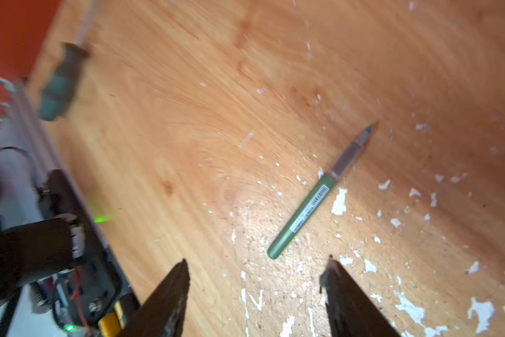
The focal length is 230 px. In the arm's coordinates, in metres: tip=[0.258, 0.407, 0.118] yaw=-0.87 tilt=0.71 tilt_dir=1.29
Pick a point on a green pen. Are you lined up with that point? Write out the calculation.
Green pen: pixel (313, 202)
Spot straight below the gripper: (312, 225)
Error right in the image: about 0.003 m
Error up in the image: about 0.018 m
Image right, in the arm's axes = (cos(yaw), sin(yaw)) = (cos(-0.87), sin(-0.87)) = (0.645, -0.764)
Image up, in the arm's axes = (-sin(yaw), cos(yaw)) = (0.764, 0.645)
Move = error right * image right + error up * image up = 0.003 * (0.645, -0.764) + 0.018 * (0.764, 0.645) = (0.016, 0.009) m
Target = tip + move = (0.258, 0.407) + (0.016, 0.009) = (0.274, 0.416) m
Distance to move = sqrt(0.016^2 + 0.009^2) = 0.018 m
Lined up (within 0.02 m)? 0.018 < 0.02, so yes
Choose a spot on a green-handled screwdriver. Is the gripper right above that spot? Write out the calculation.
Green-handled screwdriver: pixel (61, 86)
Spot straight below the gripper: (312, 225)
Error right in the image: about -0.338 m
Error up in the image: about 0.147 m
Image right, in the arm's axes = (cos(yaw), sin(yaw)) = (cos(-0.87), sin(-0.87)) = (0.645, -0.764)
Image up, in the arm's axes = (-sin(yaw), cos(yaw)) = (0.764, 0.645)
Move = error right * image right + error up * image up = -0.338 * (0.645, -0.764) + 0.147 * (0.764, 0.645) = (-0.106, 0.353) m
Target = tip + move = (0.258, 0.407) + (-0.106, 0.353) = (0.152, 0.760) m
Distance to move = sqrt((-0.106)^2 + 0.353^2) = 0.369 m
Lined up (within 0.02 m)? 0.369 >= 0.02, so no
